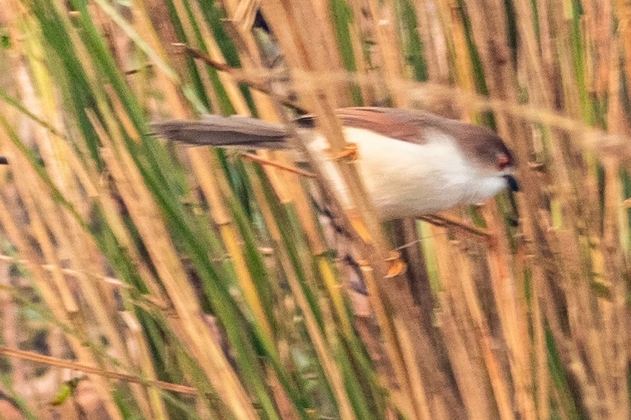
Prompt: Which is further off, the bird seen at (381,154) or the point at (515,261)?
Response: Farther: the bird seen at (381,154)

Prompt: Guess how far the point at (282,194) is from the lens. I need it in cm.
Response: About 52.9 centimetres from the camera.

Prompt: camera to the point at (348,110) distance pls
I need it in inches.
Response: Looks like 22.5 inches.

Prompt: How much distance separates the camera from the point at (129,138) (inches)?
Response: About 20.5 inches.

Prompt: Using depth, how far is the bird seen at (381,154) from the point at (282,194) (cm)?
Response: ~9.7 centimetres

